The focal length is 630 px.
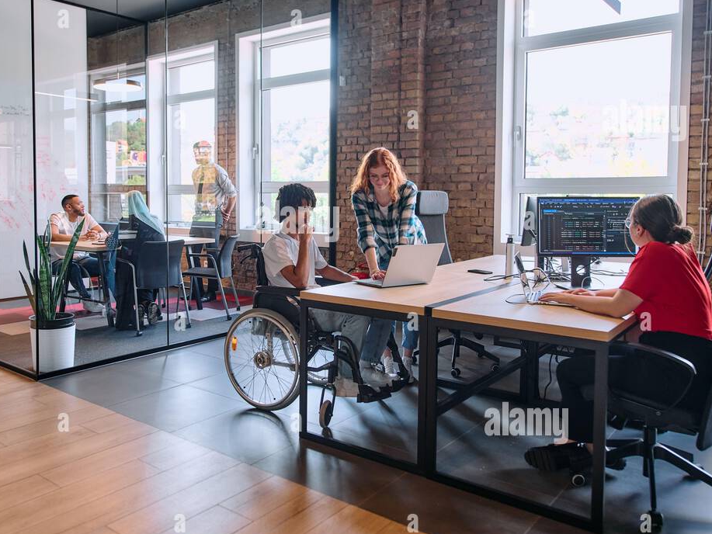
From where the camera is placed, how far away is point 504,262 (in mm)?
4604

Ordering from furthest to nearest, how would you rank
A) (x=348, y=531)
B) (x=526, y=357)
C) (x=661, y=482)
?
(x=526, y=357) → (x=661, y=482) → (x=348, y=531)

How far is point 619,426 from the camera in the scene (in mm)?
2966

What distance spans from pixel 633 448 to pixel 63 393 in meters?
3.29

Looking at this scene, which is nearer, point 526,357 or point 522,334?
point 522,334

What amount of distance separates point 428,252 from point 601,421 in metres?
1.21

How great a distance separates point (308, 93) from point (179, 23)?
1.82 metres

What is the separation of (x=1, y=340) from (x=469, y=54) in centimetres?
470

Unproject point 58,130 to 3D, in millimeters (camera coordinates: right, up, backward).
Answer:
(-2154, 988, -4356)

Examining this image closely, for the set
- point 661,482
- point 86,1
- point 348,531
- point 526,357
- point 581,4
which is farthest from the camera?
point 581,4

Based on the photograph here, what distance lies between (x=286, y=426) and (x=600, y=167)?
3560 mm

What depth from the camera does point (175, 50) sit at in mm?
5161

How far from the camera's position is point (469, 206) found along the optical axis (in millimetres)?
5945

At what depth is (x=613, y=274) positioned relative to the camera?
13.6 ft

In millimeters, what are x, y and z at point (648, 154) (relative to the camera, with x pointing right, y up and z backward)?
(2306, 893, -5213)

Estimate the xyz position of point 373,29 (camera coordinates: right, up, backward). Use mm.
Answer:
(162, 2372, -6286)

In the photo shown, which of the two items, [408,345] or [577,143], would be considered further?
[577,143]

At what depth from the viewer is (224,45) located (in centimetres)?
588

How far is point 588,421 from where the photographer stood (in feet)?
9.00

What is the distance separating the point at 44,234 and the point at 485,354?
3215mm

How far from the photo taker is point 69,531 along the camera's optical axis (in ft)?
7.51

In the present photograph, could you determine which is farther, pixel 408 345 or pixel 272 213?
pixel 272 213

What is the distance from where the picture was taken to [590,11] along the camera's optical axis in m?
5.44
